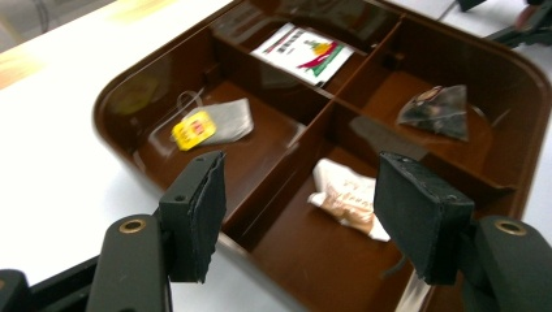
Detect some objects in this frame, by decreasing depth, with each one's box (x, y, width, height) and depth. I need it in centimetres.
- tea bag: [186, 99, 68, 47]; 24.3 cm
- tea bag: [397, 84, 72, 58]; 23.7 cm
- white seasoning packet: [309, 159, 82, 83]; 20.8 cm
- brown plastic divided tray: [94, 0, 457, 311]; 19.2 cm

